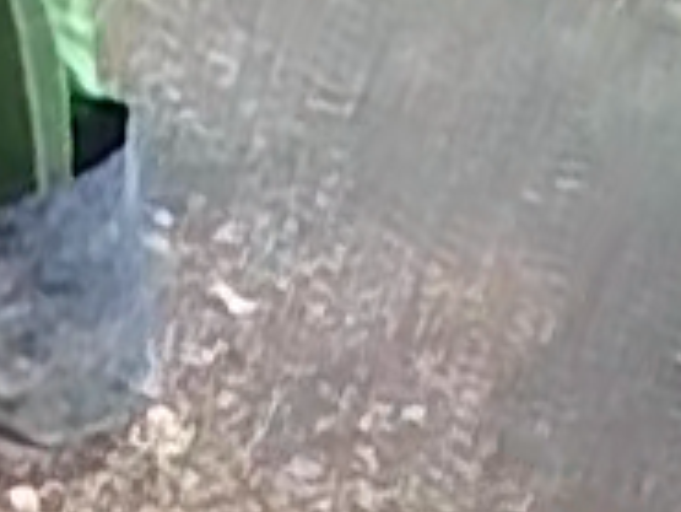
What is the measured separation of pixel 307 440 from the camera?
118.9 centimetres

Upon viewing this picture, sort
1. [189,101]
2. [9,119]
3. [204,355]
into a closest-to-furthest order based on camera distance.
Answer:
[9,119] < [204,355] < [189,101]

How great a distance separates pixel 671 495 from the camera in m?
1.123

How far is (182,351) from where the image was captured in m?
1.270

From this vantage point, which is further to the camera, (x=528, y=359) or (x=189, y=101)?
(x=189, y=101)

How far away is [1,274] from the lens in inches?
42.52

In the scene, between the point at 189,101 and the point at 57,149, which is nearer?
the point at 57,149

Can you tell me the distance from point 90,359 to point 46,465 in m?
0.062

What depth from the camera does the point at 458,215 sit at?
1509mm

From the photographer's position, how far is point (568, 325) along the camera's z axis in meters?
1.325

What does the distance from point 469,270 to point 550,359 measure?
0.147 metres

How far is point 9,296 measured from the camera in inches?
42.83

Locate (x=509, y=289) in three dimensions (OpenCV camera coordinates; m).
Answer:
(0.113, 0.022, 1.379)

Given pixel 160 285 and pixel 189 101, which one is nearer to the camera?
pixel 160 285

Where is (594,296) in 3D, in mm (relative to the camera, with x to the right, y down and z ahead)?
(169, 27, 1367)

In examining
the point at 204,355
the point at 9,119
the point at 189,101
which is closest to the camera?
the point at 9,119

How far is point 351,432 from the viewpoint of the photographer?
120.1cm

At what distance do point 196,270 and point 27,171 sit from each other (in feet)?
0.960

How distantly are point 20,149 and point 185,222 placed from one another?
1.205ft

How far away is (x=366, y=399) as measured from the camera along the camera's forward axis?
4.046 ft

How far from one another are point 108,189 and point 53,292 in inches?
3.02

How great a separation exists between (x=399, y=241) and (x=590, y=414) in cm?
29.0

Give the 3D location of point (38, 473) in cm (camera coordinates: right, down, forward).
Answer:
(-16.1, 11.6, 111.4)
